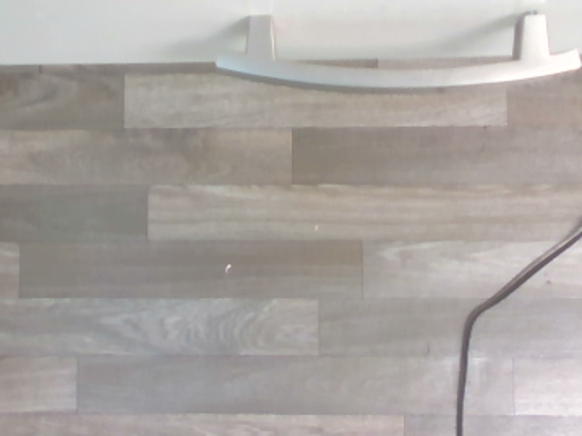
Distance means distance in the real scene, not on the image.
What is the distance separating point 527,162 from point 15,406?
0.649 m

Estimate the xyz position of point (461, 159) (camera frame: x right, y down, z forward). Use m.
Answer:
(0.195, -0.067, 1.144)

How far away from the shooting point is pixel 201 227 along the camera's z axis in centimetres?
113.1

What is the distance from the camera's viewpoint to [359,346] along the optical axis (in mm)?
1125

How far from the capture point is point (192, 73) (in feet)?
3.757

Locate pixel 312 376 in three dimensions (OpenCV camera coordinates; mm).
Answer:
(24, 181, 1121)

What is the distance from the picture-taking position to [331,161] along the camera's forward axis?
44.92 inches

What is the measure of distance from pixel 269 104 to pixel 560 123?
33.2 cm

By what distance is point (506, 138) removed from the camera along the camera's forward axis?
1.147 m

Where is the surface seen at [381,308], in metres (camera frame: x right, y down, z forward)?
(0.103, 0.104, 1.129)

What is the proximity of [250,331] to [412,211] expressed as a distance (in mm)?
232

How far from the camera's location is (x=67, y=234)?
3.698 feet

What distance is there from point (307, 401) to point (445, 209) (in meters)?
0.270

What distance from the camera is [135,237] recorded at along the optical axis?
1129 mm

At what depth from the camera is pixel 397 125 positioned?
1146mm

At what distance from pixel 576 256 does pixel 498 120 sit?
178mm

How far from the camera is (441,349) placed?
112.6cm

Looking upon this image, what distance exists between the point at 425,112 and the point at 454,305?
224 millimetres
